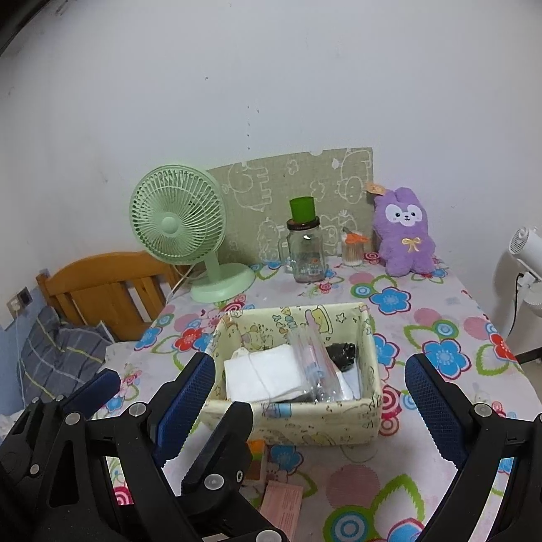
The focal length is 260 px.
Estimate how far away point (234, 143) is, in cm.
55.5
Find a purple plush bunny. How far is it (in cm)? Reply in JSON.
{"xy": [407, 247], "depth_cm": 53.6}
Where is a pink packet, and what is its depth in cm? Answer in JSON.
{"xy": [282, 501], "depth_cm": 19.6}
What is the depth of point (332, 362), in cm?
31.5
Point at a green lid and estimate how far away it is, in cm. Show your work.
Location: (303, 211)
Edge pixels: (300, 196), (305, 222)
Apparent span = √((305 − 300)² + (222 − 196)²) = 26 px
Actual span ≈ 5.5 cm
Distance from the camera = focal length × actual span / apparent span = 260 × 5.5 / 26 = 55.0 cm
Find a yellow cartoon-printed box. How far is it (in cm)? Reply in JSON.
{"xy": [342, 422], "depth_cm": 22.0}
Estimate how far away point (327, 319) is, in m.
0.338
